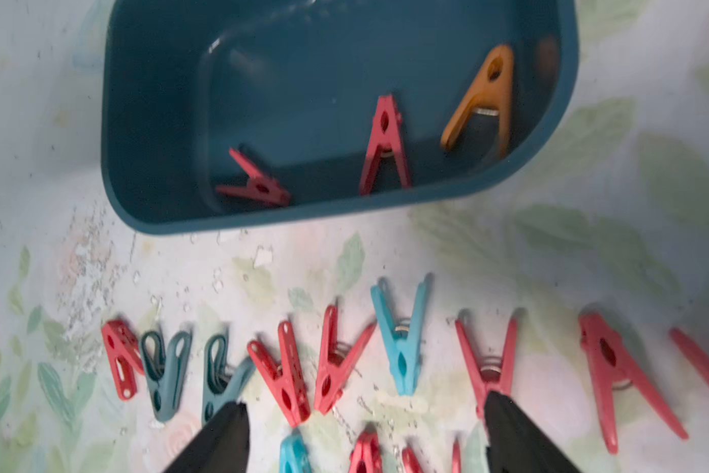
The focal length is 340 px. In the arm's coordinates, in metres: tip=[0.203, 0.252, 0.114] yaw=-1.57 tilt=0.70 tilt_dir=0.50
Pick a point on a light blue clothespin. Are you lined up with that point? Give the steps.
Light blue clothespin: at (402, 341)
Spot straight below the gripper: (428, 339)
Offset right in the image ~ -0.012 m
Offset up in the image ~ 0.000 m
Image right, in the arm's axes = (cos(yaw), sin(yaw)) = (cos(-1.57), sin(-1.57)) = (0.001, -1.000)
Image up, in the arm's axes = (-sin(yaw), cos(yaw)) = (1.000, 0.001)
Move = offset right * image right + offset up * image up = -0.012 * (0.001, -1.000) + 0.000 * (1.000, 0.001) = (0.000, 0.012) m
Target = tip + move = (0.203, 0.252) + (0.000, 0.012) = (0.203, 0.264) m
Length of the move = sqrt(0.000**2 + 0.012**2) = 0.012 m
Lined up (within 0.02 m)? 0.012 < 0.02, so yes
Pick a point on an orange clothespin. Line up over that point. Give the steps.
Orange clothespin: at (490, 91)
Spot straight below the gripper: (428, 339)
Offset right in the image ~ 0.038 m
Offset up in the image ~ 0.123 m
Image right, in the arm's axes = (cos(yaw), sin(yaw)) = (cos(-1.57), sin(-1.57)) = (0.001, -1.000)
Image up, in the arm's axes = (-sin(yaw), cos(yaw)) = (1.000, 0.001)
Move = offset right * image right + offset up * image up = 0.038 * (0.001, -1.000) + 0.123 * (1.000, 0.001) = (0.123, -0.038) m
Target = tip + move = (0.203, 0.252) + (0.123, -0.038) = (0.326, 0.214) m
Length of the move = sqrt(0.123**2 + (-0.038)**2) = 0.129 m
Lined up already (within 0.02 m)? 0.129 >= 0.02, so no
